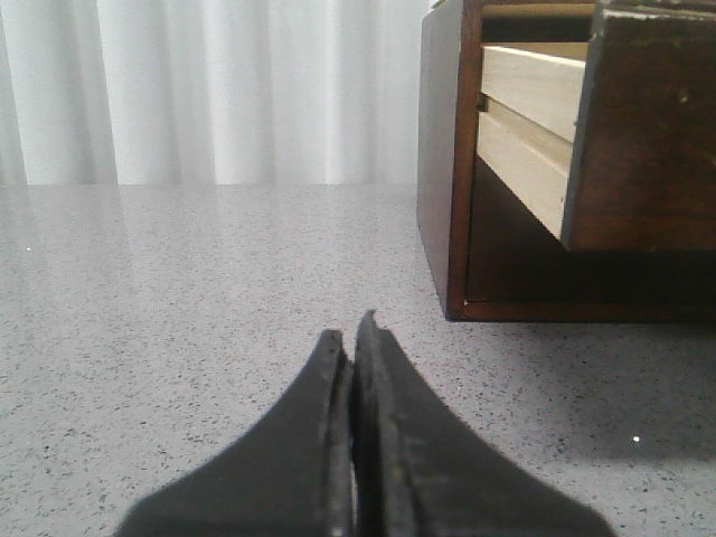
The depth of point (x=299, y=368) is 316 millimeters.
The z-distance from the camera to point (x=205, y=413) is 278 millimeters.
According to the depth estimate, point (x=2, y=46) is 705 millimeters from the camera.
